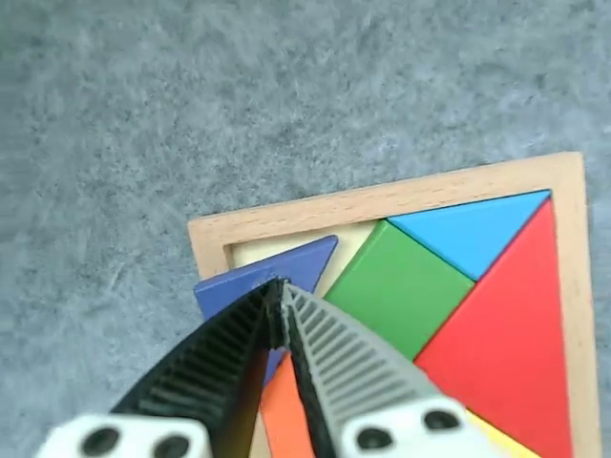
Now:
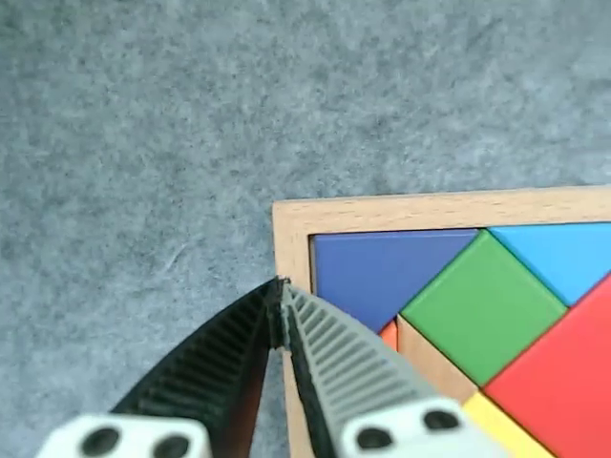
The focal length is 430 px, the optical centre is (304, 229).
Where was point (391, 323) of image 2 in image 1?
hidden
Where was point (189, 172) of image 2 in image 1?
[119, 196]
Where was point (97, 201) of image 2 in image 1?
[43, 232]
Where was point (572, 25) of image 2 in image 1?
[454, 13]
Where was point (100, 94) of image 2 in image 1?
[30, 135]
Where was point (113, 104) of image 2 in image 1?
[42, 143]
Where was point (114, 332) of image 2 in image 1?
[74, 351]
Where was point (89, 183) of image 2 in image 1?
[33, 216]
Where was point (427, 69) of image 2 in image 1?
[324, 74]
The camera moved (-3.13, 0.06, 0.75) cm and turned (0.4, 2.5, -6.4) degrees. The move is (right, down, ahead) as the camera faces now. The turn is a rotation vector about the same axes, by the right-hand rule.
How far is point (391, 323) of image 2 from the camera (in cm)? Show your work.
In image 1: hidden, so can't triangulate
Depth by eye ≈ 13.4 cm
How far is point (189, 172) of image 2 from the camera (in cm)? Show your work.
In image 1: (119, 196)
Lens distortion: small
With the camera's turn undone = (119, 196) rotated by (-0.4, -2.5, 6.4) degrees = (101, 177)
Parallax in x = 101 − 189 = -88 px
Pixels from centre = 101 − 304 = -203 px
Depth = (focal length × move right − pixels from centre × move ahead) / parallax = (430 × (-3.13) − (-203) × 0.75) / (-88) = (-1345.9 − (-152.25)) / (-88) = -1193.65 / (-88) = 13.6 cm
